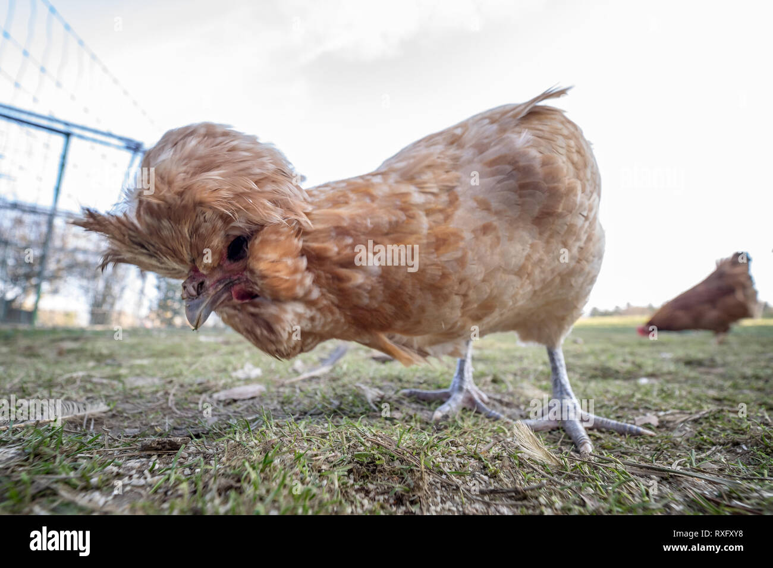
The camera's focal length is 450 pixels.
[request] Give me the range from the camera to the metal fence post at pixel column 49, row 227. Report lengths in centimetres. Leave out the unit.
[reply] 258.9
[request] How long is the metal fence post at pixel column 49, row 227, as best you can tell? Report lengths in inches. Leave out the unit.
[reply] 45.3
